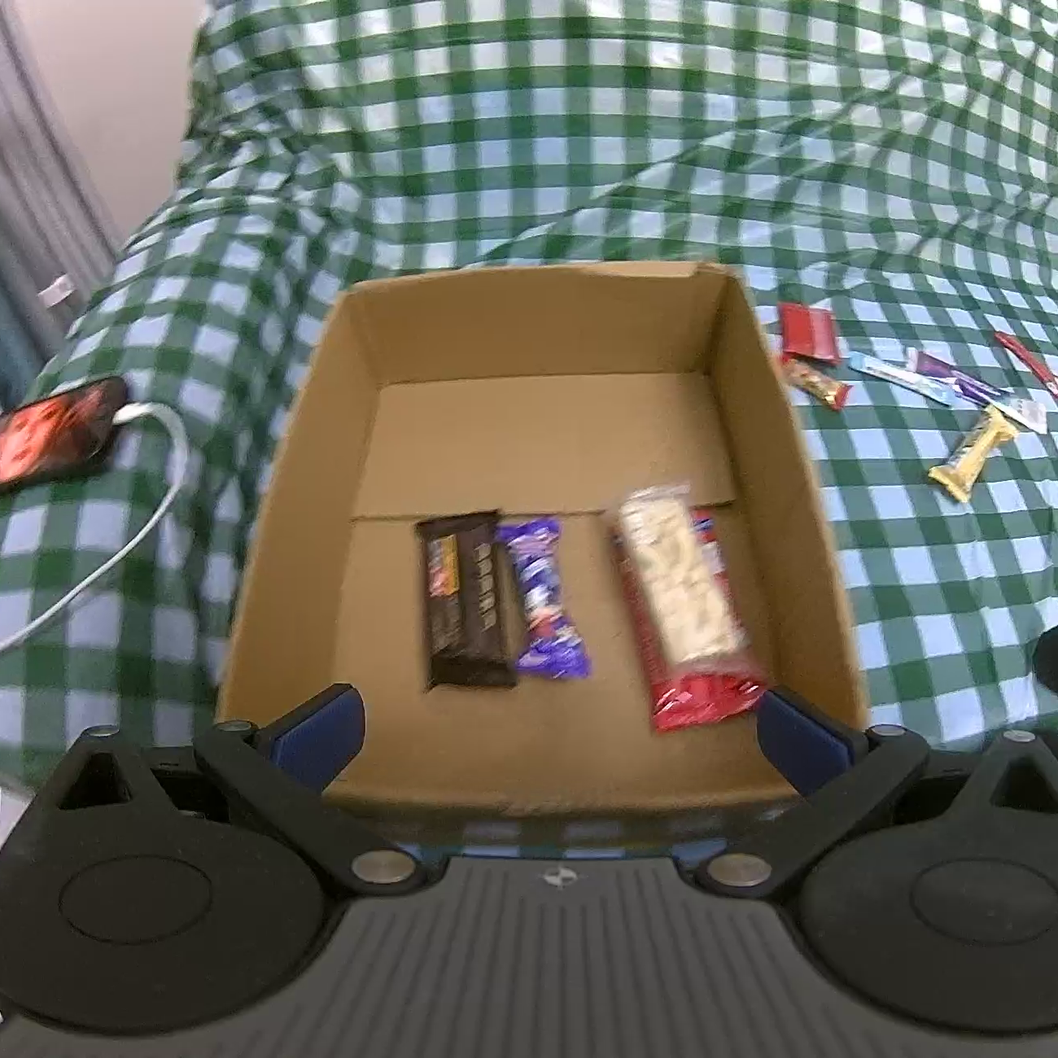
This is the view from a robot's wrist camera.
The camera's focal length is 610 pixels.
(1) If this photo were placed immediately to the left of another photo, would the phone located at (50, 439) be closer to the join than to this photo's outer edge?
Solution: no
(2) If the camera's view of one object were obstructed by the other after lining them up, which would be doing the obstructing, the red packet located at (806, 328) or the black biscuit packet located at (466, 637)?
Solution: the black biscuit packet
(3) To slide the red packet located at (806, 328) until it touches the phone, which way, right or left, must the red packet located at (806, 328) be pushed as seen in the image?
Solution: left
(4) Coming at the black biscuit packet located at (466, 637) from the side opposite the red packet located at (806, 328): is that the left or right in the camera image?
Solution: left
(5) If each object's y is its pixel distance from the top edge of the image, which is nearer zero, the phone or the black biscuit packet located at (466, 637)?
Solution: the phone
(6) If this photo were flipped upside down, would the phone appear above the black biscuit packet located at (466, 637)?
Solution: no
